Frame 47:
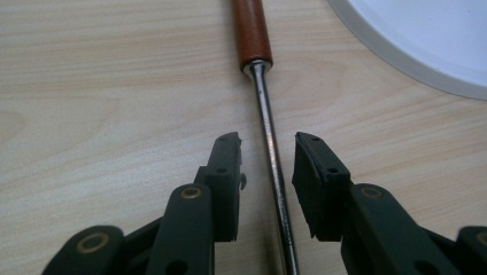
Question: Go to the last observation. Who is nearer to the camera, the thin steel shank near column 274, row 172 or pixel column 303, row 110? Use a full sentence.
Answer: Measured from the camera, the closer of the thin steel shank near column 274, row 172 and pixel column 303, row 110 is the thin steel shank near column 274, row 172.

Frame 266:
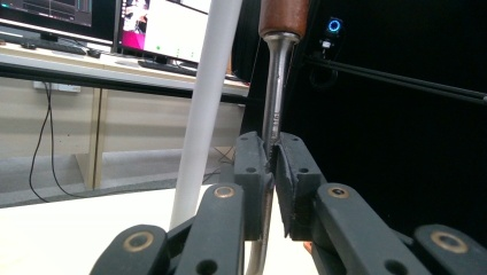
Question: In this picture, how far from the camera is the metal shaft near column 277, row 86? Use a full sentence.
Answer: In camera coordinates, the metal shaft near column 277, row 86 has a depth of 10.6 centimeters.

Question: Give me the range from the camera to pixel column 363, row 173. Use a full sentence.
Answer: The depth at pixel column 363, row 173 is 122.5 centimeters.

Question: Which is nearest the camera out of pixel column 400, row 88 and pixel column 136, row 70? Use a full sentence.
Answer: In the comparison between pixel column 400, row 88 and pixel column 136, row 70, the closer to the camera is pixel column 400, row 88.

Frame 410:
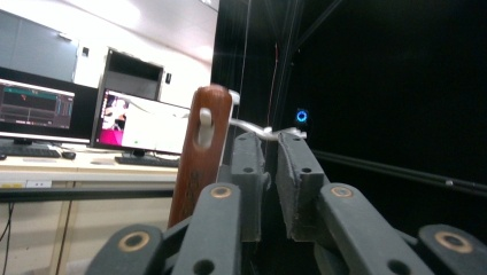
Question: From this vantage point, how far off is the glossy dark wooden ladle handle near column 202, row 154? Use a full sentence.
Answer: The depth at the glossy dark wooden ladle handle near column 202, row 154 is 9.3 centimeters.

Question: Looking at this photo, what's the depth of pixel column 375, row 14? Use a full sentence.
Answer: Pixel column 375, row 14 is at a depth of 121.0 centimeters.

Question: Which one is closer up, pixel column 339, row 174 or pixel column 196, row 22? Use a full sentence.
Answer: Looking at pixel column 339, row 174 and pixel column 196, row 22, the camera sits closer to pixel column 339, row 174.

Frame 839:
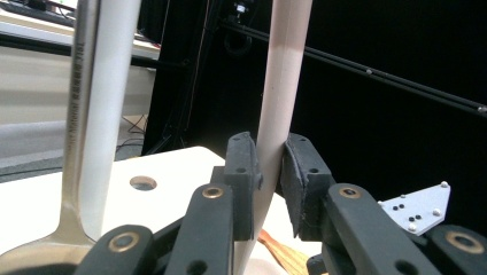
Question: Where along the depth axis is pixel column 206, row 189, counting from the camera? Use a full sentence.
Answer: Pixel column 206, row 189 lies at roughly 7.0 centimeters from the camera.

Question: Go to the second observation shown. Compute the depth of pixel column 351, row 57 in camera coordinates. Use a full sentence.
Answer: The camera's distance to pixel column 351, row 57 comes out to 128.1 centimeters.

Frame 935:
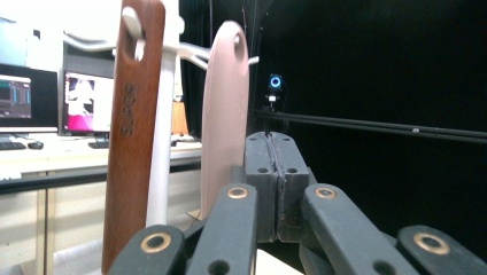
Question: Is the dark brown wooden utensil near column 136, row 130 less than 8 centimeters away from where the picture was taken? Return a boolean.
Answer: false

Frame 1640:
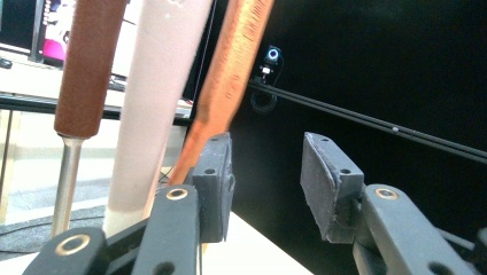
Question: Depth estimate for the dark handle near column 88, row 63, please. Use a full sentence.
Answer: The depth at the dark handle near column 88, row 63 is 10.0 centimeters.

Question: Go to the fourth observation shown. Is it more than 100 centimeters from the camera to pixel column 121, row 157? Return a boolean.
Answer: true

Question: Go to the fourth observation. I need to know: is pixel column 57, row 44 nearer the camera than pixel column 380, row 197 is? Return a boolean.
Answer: true

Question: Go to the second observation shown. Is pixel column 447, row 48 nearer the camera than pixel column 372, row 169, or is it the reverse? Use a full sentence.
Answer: Between pixel column 372, row 169 and pixel column 447, row 48, the nearer to the camera turns out to be pixel column 447, row 48.

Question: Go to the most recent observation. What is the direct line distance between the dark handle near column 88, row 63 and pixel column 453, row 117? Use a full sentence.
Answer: A string stretched from the dark handle near column 88, row 63 to pixel column 453, row 117 would measure 119.8 centimeters.

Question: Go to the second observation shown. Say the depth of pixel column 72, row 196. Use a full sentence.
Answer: The camera is separated from pixel column 72, row 196 by 131.5 centimeters.

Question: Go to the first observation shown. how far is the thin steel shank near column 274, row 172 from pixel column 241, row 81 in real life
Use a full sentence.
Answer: The distance separating pixel column 241, row 81 and the thin steel shank near column 274, row 172 is roughly 6.5 centimeters.

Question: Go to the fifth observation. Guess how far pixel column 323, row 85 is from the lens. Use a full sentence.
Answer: The estimated depth of pixel column 323, row 85 from the camera is 127.7 centimeters.

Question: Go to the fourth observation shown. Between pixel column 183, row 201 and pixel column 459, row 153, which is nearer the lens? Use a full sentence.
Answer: Of pixel column 459, row 153 and pixel column 183, row 201, the camera is closer to pixel column 183, row 201.

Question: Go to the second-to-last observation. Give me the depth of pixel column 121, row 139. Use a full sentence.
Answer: Pixel column 121, row 139 has a depth from the camera of 10.2 centimeters.

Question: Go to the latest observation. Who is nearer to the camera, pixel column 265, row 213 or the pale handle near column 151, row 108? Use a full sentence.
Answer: Pixel column 265, row 213 and the pale handle near column 151, row 108 differ in depth, and the closer of them is the pale handle near column 151, row 108.

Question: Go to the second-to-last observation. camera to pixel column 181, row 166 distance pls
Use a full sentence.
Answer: The camera sees pixel column 181, row 166 at a depth of 122.2 centimeters.

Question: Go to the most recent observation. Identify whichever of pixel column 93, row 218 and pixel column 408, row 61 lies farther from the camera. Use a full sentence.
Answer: Of pixel column 93, row 218 and pixel column 408, row 61, the more remote from the camera is pixel column 93, row 218.

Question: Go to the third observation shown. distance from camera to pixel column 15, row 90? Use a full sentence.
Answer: The distance from the camera to pixel column 15, row 90 is 121.4 centimeters.

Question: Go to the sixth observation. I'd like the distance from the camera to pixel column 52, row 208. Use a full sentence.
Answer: The camera is separated from pixel column 52, row 208 by 134.0 centimeters.

